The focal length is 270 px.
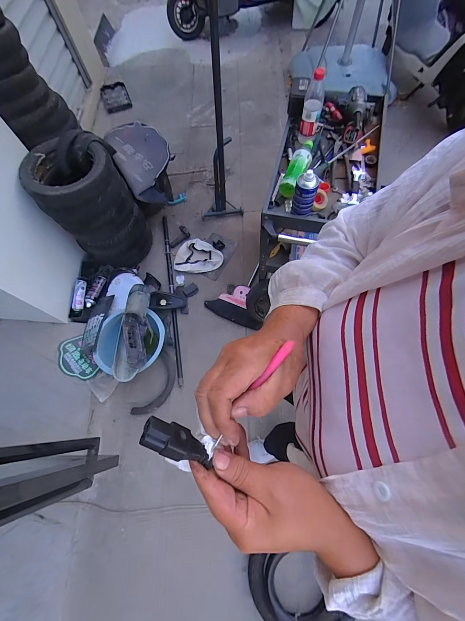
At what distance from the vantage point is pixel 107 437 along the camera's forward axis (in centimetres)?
129.7

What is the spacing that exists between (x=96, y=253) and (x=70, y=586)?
4.988 ft

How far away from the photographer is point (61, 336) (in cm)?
147.8

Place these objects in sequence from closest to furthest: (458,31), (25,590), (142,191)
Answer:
(25,590) < (142,191) < (458,31)

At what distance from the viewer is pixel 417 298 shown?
0.696ft

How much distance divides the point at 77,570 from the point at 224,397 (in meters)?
1.526

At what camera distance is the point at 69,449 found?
3.025ft

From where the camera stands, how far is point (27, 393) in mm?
1329

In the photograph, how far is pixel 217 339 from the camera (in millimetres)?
1479

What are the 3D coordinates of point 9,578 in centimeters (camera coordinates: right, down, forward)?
(-89.5, 107.4, 107.5)

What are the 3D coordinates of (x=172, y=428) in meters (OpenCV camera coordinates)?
(-0.049, 0.097, 0.219)

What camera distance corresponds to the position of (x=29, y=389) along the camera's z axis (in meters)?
1.341

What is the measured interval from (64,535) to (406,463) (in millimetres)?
1574

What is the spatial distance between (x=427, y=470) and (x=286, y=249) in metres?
1.087

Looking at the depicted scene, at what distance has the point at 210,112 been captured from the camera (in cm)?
240.7

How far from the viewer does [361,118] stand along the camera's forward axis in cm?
100.2

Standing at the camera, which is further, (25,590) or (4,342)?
(4,342)

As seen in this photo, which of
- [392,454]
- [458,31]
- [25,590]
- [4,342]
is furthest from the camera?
[458,31]

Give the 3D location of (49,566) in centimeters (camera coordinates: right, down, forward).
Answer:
(-77.4, 107.8, 113.0)

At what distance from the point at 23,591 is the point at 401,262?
1753mm

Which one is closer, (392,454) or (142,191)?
(392,454)

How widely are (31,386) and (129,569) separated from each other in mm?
941

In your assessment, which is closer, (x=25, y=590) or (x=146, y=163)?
(x=25, y=590)
